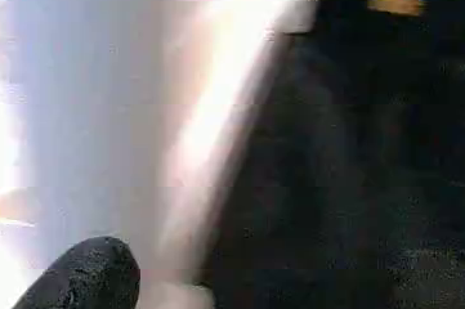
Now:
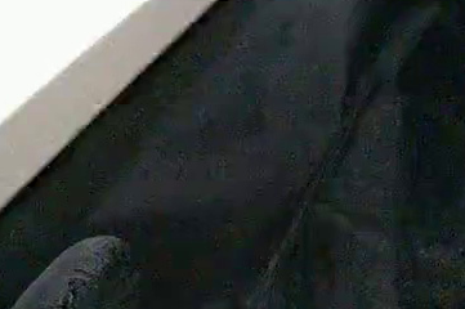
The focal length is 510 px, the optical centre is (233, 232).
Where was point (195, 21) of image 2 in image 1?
[231, 155]
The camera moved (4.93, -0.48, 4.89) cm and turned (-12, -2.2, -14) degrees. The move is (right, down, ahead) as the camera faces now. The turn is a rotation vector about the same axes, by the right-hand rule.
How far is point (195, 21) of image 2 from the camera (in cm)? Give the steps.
In image 1: (231, 155)
Lens distortion: small
Corrected for the turn = (231, 155) rotated by (12, 2.2, 14) degrees = (284, 46)
Shift in x = 284 − 195 = 89 px
Pixels from centre = 284 − 233 = 51 px
Depth = (focal length × move right − pixels from centre × move ahead) ÷ shift = (510 × 4.93 − 51 × 4.89) ÷ 89 = (2514.3 − 249.39) ÷ 89 = 2264.91 ÷ 89 = 25.4 cm
